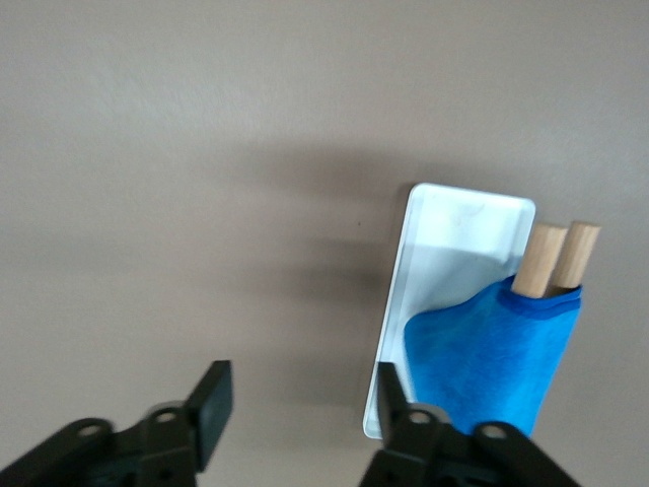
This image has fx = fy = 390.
1. What's the sideways correction so the jaws line up with the towel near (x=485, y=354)? (Unit: inches) Just the number. Count left as positive.
-3.9
2. Is the gripper going to be short of the towel even after moving 1 in in the direction it points?
yes
